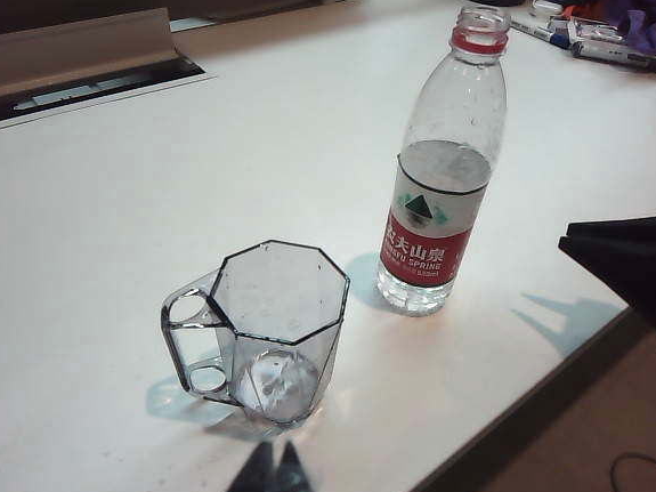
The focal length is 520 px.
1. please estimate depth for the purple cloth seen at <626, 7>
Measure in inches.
Its depth is about 32.3in.
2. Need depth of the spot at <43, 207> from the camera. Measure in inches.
Somewhere near 18.8in.
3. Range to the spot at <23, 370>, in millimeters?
Roughly 354mm from the viewpoint.
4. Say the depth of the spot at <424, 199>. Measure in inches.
13.7in from the camera.
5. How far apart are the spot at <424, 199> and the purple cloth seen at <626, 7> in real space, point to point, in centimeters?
It comes to 70.9cm.
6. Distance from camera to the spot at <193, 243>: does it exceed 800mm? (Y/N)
N
